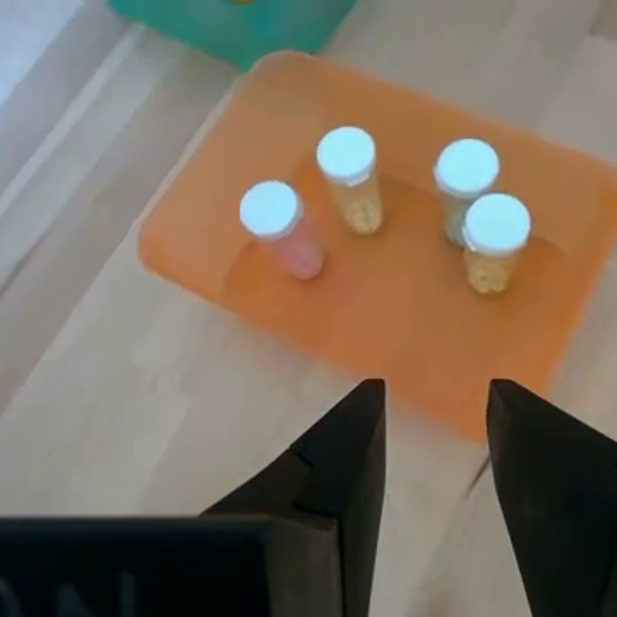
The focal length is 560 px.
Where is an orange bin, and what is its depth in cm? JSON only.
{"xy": [389, 317], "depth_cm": 29.3}
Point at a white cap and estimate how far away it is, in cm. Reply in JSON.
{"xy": [345, 151], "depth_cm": 25.0}
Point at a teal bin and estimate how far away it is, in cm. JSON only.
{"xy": [237, 31], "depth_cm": 31.5}
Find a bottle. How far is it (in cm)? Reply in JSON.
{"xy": [271, 208], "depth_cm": 24.5}
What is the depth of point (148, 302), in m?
0.31
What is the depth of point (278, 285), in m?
0.31
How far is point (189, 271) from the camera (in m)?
0.28
